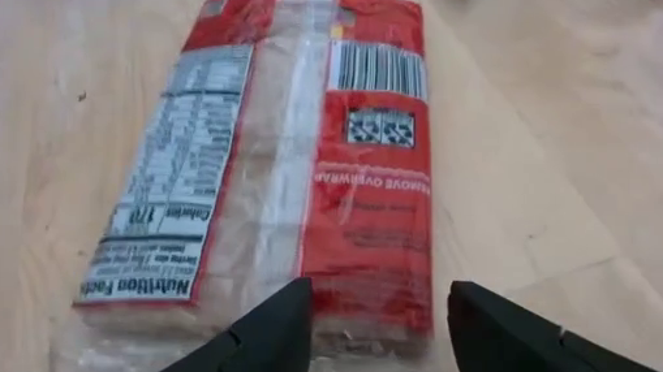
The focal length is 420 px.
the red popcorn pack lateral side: left
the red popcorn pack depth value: 5 inches
